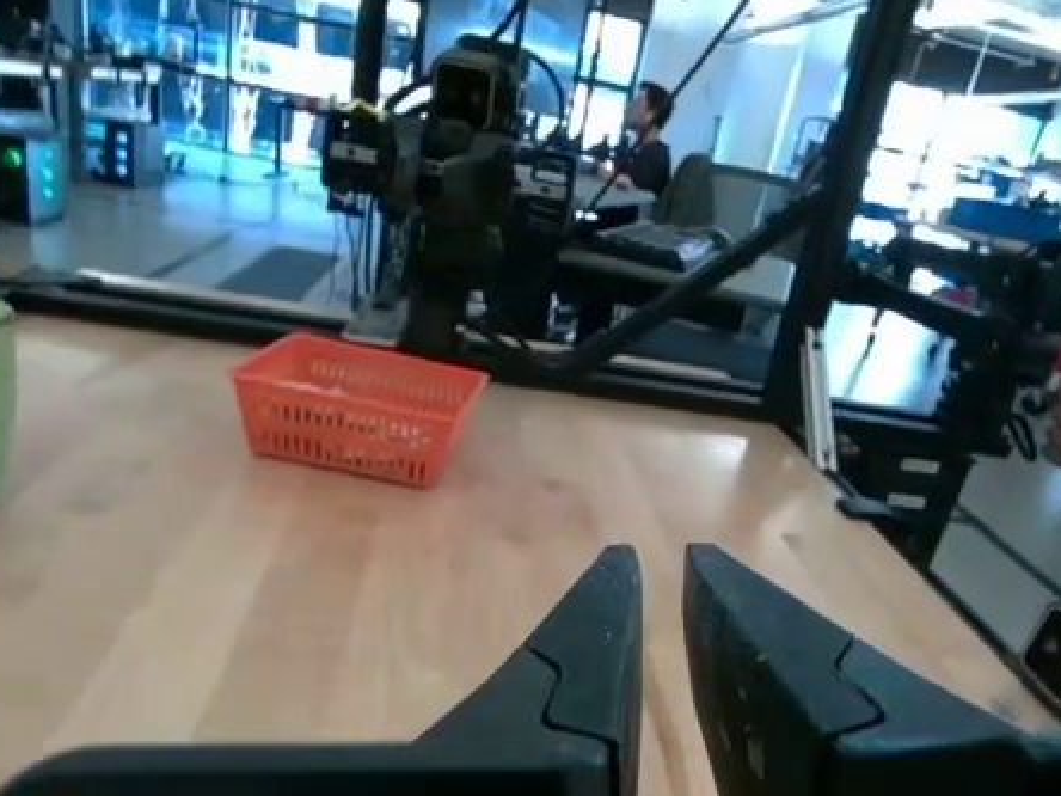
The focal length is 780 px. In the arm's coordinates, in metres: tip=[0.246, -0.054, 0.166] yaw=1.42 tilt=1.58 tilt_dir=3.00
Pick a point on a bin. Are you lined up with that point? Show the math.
Bin: pixel (362, 407)
Spot straight below the gripper: below the picture
Gap right in the picture ≈ -0.131 m
Gap up in the picture ≈ 0.361 m
Picture right, in the arm's axes = (cos(yaw), sin(yaw)) = (cos(1.42), sin(1.42)) = (0.150, 0.989)
Picture up, in the arm's axes = (-sin(yaw), cos(yaw)) = (-0.989, 0.150)
Move = gap right × picture right + gap up × picture up = -0.131 × (0.150, 0.989) + 0.361 × (-0.989, 0.150) = (-0.377, -0.075) m
New position = tip + move = (0.246, -0.054) + (-0.377, -0.075) = (-0.131, -0.129) m
Distance to move = √((-0.377)² + (-0.075)²) = 0.384 m
Lined up (within 0.02 m)? 0.384 ≥ 0.02, so no
